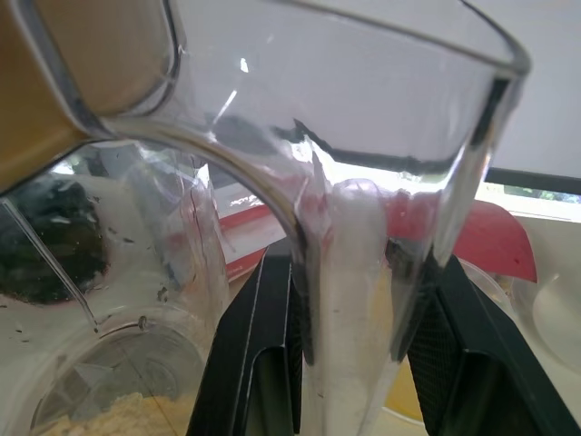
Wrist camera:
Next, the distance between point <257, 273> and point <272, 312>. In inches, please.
0.4in
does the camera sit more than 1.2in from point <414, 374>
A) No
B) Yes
B
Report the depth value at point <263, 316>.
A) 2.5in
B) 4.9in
A
